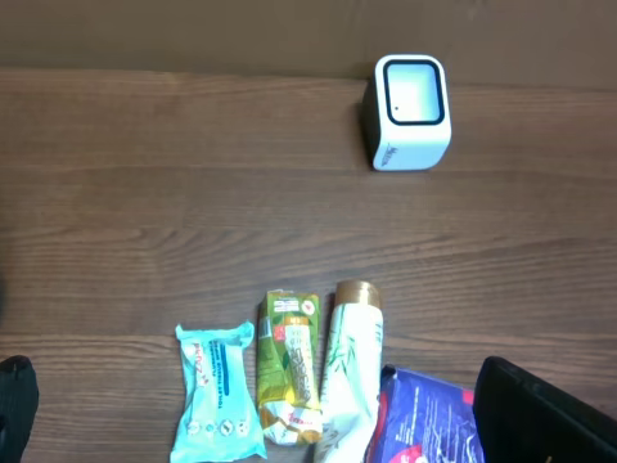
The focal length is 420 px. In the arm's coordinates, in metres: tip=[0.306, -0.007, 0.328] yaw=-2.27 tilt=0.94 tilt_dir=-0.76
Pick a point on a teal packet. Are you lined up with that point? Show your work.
Teal packet: at (219, 436)
Going straight down, the gripper lands at: (218, 432)
Gap right in the image ≈ 0.000 m
Gap up in the image ≈ -0.004 m
Image right, in the arm's axes = (cos(yaw), sin(yaw)) = (cos(-2.27), sin(-2.27)) = (-0.644, -0.765)
Image up, in the arm's axes = (-sin(yaw), cos(yaw)) = (0.765, -0.644)
Move = gap right × image right + gap up × image up = 0.000 × (-0.644, -0.765) + (-0.004) × (0.765, -0.644) = (-0.003, 0.003) m
Goal = tip + move = (0.306, -0.007) + (-0.003, 0.003) = (0.303, -0.004) m
Length of the move = √((-0.003)² + 0.003²) = 0.004 m
Lined up (within 0.02 m)? 0.004 < 0.02, so yes
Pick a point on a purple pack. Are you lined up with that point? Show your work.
Purple pack: at (424, 428)
Going straight down, the gripper lands at: (218, 432)
Gap right in the image ≈ 0.174 m
Gap up in the image ≈ 0.003 m
Image right, in the arm's axes = (cos(yaw), sin(yaw)) = (cos(-2.27), sin(-2.27)) = (-0.644, -0.765)
Image up, in the arm's axes = (-sin(yaw), cos(yaw)) = (0.765, -0.644)
Move = gap right × image right + gap up × image up = 0.174 × (-0.644, -0.765) + 0.003 × (0.765, -0.644) = (-0.110, -0.135) m
Goal = tip + move = (0.306, -0.007) + (-0.110, -0.135) = (0.196, -0.142) m
Length of the move = √((-0.110)² + (-0.135)²) = 0.174 m
Lined up (within 0.02 m)? 0.174 ≥ 0.02, so no
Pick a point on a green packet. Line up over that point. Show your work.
Green packet: at (291, 309)
Going straight down, the gripper lands at: (218, 432)
Gap right in the image ≈ 0.065 m
Gap up in the image ≈ 0.107 m
Image right, in the arm's axes = (cos(yaw), sin(yaw)) = (cos(-2.27), sin(-2.27)) = (-0.644, -0.765)
Image up, in the arm's axes = (-sin(yaw), cos(yaw)) = (0.765, -0.644)
Move = gap right × image right + gap up × image up = 0.065 × (-0.644, -0.765) + 0.107 × (0.765, -0.644) = (0.040, -0.119) m
Goal = tip + move = (0.306, -0.007) + (0.040, -0.119) = (0.346, -0.126) m
Length of the move = √(0.040² + (-0.119)²) = 0.126 m
Lined up already (within 0.02 m)? 0.126 ≥ 0.02, so no
